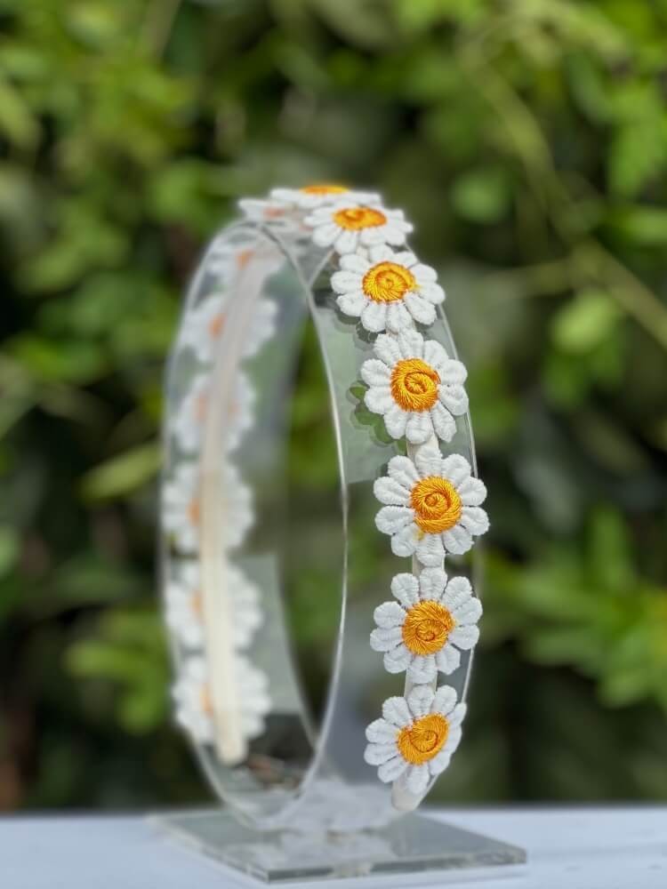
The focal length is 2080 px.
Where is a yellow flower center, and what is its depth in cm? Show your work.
Pixel: (423, 738)
Endpoints: (403, 757), (445, 718)
Span in the image = sqrt((445 - 403)^2 + (757 - 718)^2) = 57 px
True span ≈ 1.2 cm
Distance from the camera = focal length * true span / span in the image = 2080 * 1.2 / 57 = 43.8 cm
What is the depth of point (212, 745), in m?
0.524
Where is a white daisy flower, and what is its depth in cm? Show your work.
Pixel: (426, 624)
Endpoints: (389, 672), (463, 577)
Span in the image = sqrt((463 - 389)^2 + (672 - 577)^2) = 120 px
True span ≈ 2.4 cm
Distance from the camera = focal length * true span / span in the image = 2080 * 2.4 / 120 = 41.6 cm
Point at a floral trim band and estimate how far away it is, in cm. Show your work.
Pixel: (404, 492)
Endpoints: (337, 185), (386, 780)
Span in the image = sqrt((386 - 337)^2 + (780 - 185)^2) = 597 px
True span ≈ 12.2 cm
Distance from the camera = focal length * true span / span in the image = 2080 * 12.2 / 597 = 42.5 cm
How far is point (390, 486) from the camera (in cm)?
41.5
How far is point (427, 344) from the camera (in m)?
0.431
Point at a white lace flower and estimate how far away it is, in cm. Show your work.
Pixel: (430, 505)
Endpoints: (405, 457), (456, 555)
Span in the image = sqrt((456 - 405)^2 + (555 - 457)^2) = 110 px
True span ≈ 2.2 cm
Distance from the camera = focal length * true span / span in the image = 2080 * 2.2 / 110 = 41.6 cm
